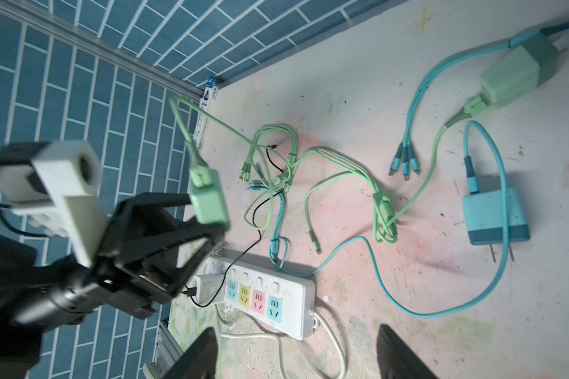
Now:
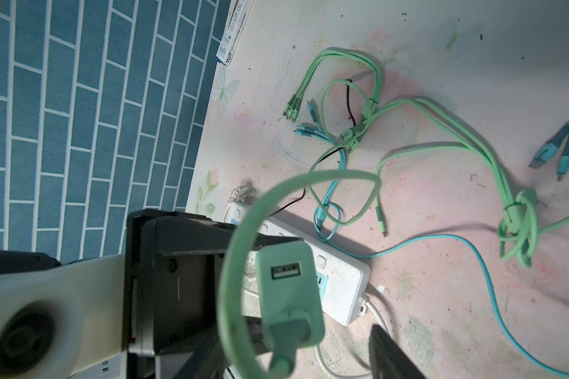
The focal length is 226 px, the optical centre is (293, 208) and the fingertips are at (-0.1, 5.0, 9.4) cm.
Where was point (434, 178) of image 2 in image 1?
[340, 199]
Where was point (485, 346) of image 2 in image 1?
[402, 322]
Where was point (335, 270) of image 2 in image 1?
[286, 291]
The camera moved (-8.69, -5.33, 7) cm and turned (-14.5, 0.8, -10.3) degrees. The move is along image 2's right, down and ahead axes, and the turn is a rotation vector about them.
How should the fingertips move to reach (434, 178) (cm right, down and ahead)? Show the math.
Same point in image 1: (340, 199)
Lens distortion: small
With the camera's turn undone = (340, 199) rotated by (14.5, -0.8, 10.3) degrees = (345, 149)
Parallax in x = 345 - 434 = -89 px
Pixels from centre = 345 - 293 = 52 px
Depth = (focal length × move right - pixels from centre × move ahead) / parallax = (226 × (-8.69) - 52 × 7) / (-89) = (-1963.94 - 364) / (-89) = -2327.94 / (-89) = 26.2 cm
Right of the camera ≈ 16.3 cm
Down from the camera ≈ -3.3 cm
From the fingertips = (right, down, depth) - fingertips = (16.3, -3.3, 26.2) - (-0.1, 5.0, 9.4) = (16.4, -8.3, 16.8) cm
Between the fingers? no
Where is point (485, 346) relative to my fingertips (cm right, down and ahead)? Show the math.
Same point in image 1: (402, 322)
Lens distortion: small
With the camera's turn undone = (402, 322) rotated by (14.5, -0.8, 10.3) degrees = (373, 272)
Parallax in x = 373 - 485 = -112 px
Pixels from centre = 373 - 293 = 80 px
Depth = (focal length × move right - pixels from centre × move ahead) / parallax = (226 × (-8.69) - 80 × 7) / (-112) = (-1963.94 - 560) / (-112) = -2523.94 / (-112) = 22.5 cm
Right of the camera ≈ 19.2 cm
Down from the camera ≈ 12.8 cm
From the fingertips = (right, down, depth) - fingertips = (19.2, 12.8, 22.5) - (-0.1, 5.0, 9.4) = (19.3, 7.8, 13.1) cm
Between the fingers? no
